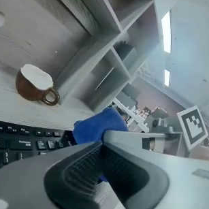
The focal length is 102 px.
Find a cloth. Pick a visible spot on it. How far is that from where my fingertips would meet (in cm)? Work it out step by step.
Where the fingertips would meet: at (107, 140), depth ≈ 11.0 cm
Cloth: at (99, 123), depth ≈ 18.1 cm
Forward = object depth - fingertip depth = 18.1 - 11.0 = 7.1 cm
Right of the fingertips ≈ -0.9 cm
Down from the fingertips ≈ 0.1 cm
Straight-line distance = √(forward² + right² + down²) = √(7.1² + (-0.9)² + 0.1²) = 7.2 cm
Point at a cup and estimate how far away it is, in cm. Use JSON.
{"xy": [34, 84], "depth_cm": 22.1}
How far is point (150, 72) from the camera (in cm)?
479.9
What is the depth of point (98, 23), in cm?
36.6
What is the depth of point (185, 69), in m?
2.717
